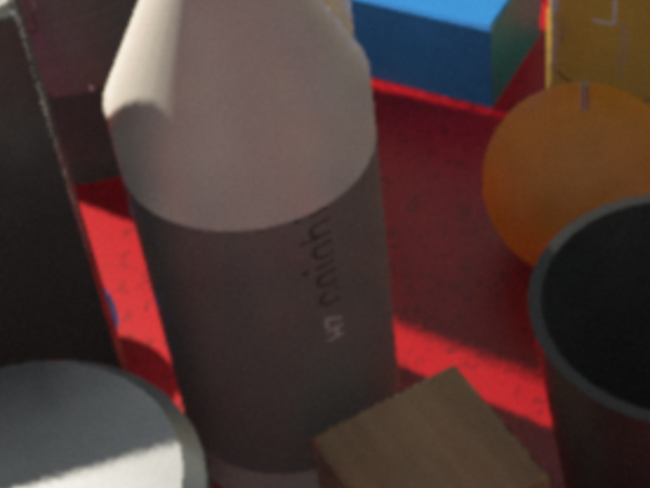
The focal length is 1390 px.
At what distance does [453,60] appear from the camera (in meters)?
0.508

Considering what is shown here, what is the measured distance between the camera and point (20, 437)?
0.942ft

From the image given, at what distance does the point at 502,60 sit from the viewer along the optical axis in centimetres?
51.1

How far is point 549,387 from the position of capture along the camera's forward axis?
0.337 meters

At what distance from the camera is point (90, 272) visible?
329 millimetres
